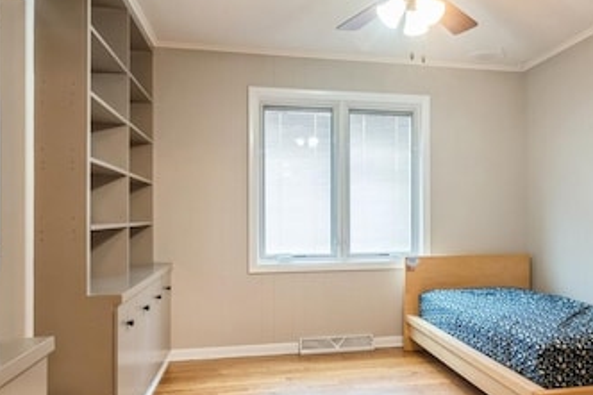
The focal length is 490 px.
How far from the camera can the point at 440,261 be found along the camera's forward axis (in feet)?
13.3

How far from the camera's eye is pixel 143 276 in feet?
10.2

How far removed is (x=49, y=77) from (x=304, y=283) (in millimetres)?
2413

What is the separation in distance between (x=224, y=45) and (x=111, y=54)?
1343 millimetres

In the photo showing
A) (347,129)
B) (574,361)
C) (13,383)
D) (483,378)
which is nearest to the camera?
(13,383)

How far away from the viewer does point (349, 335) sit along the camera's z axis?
4.07 metres

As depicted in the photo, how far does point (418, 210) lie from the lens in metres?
4.25

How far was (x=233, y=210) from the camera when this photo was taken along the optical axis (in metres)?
4.08

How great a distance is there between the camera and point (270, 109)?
4189 millimetres

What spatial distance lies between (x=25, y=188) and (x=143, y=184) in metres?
1.58

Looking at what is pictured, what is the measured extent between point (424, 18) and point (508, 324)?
1738 mm

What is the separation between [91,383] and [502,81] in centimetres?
391

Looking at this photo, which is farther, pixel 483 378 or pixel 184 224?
pixel 184 224

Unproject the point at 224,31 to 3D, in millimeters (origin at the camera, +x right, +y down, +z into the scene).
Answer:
(-495, -1204, 3730)

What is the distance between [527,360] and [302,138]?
2538mm

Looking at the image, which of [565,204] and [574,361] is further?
[565,204]

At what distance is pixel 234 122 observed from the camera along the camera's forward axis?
4.09 meters

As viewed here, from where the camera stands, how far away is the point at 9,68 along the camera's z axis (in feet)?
7.87

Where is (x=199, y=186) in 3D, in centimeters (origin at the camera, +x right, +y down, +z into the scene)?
(-74, -8, 406)

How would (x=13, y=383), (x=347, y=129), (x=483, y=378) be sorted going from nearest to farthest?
(x=13, y=383) < (x=483, y=378) < (x=347, y=129)

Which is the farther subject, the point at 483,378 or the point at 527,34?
the point at 527,34

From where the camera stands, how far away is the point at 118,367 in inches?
95.0

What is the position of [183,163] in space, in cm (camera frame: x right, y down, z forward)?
(-86, -26, 405)
